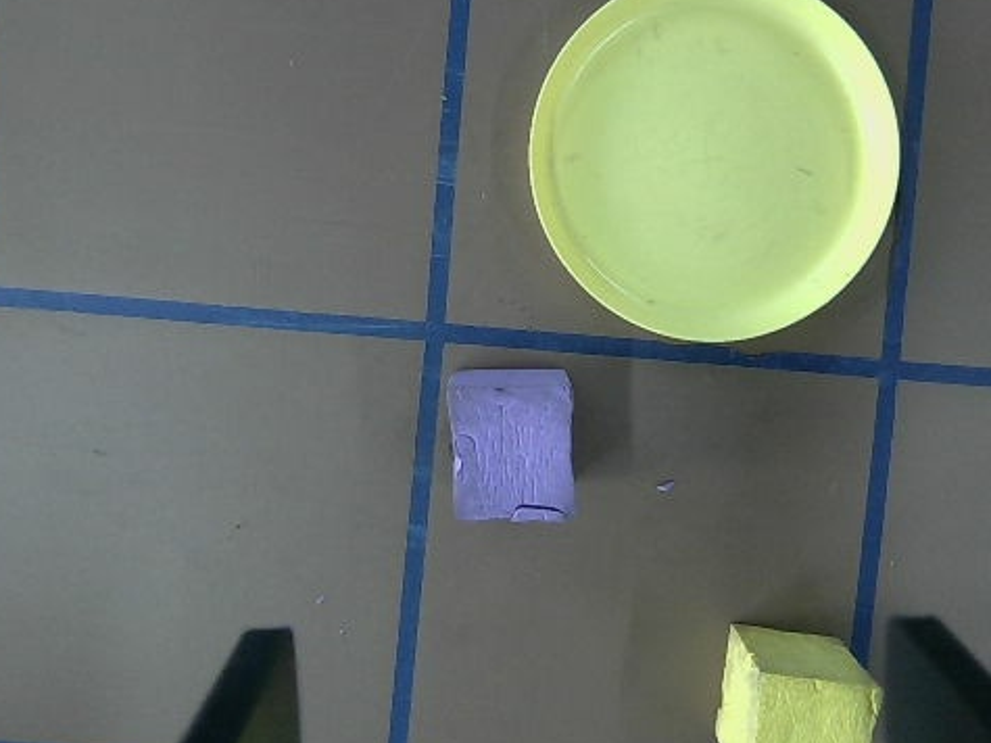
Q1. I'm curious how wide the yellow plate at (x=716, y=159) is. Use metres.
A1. 0.189 metres

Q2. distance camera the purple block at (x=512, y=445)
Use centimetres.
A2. 46.9 centimetres

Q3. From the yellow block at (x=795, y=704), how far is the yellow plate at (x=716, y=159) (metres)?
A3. 0.267 metres

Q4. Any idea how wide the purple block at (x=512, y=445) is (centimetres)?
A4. 5.9 centimetres

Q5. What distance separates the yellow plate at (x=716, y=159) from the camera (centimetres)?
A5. 49.9 centimetres

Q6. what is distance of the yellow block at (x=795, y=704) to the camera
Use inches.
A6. 17.7 inches

